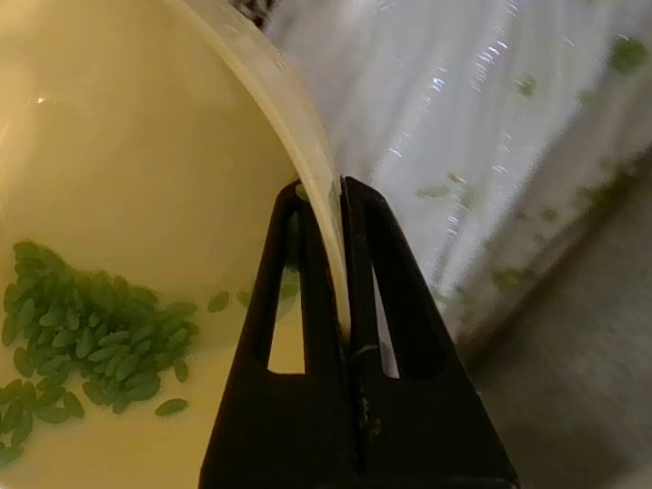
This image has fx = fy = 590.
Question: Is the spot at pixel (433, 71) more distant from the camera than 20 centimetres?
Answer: Yep.

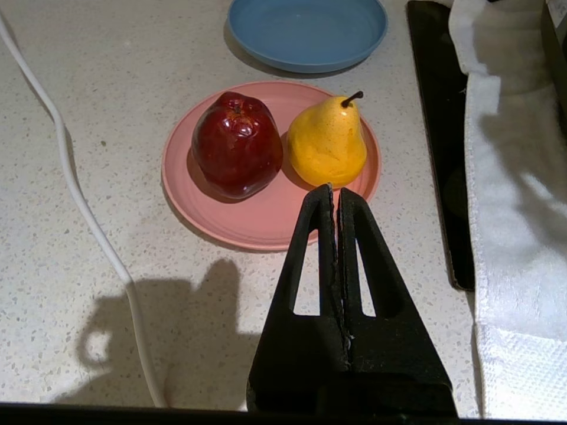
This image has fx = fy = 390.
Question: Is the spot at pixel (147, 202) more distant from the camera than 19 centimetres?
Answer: Yep.

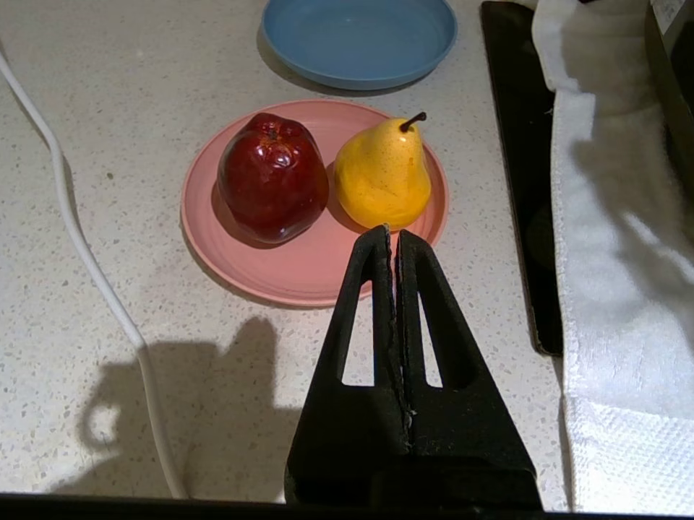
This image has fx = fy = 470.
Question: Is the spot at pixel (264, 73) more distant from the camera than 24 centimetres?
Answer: Yep.

